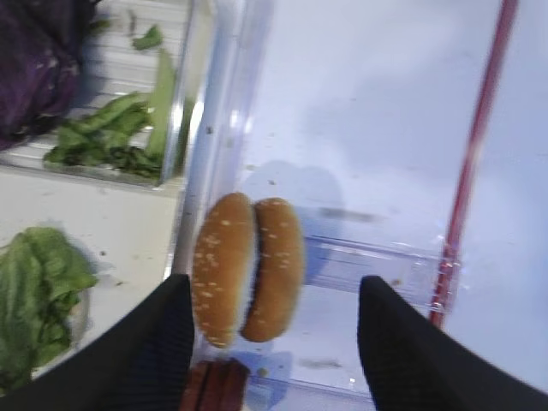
Please identify which of the surface at [211, 340] and the surface at [391, 265] is nearest the camera.
The surface at [211, 340] is nearer.
Work out how far the surface at [420, 364] is from the camera's viewpoint.
Estimated at 7.5cm.
What distance is the surface at [484, 268] from the camera at?
The depth is 30.0cm.
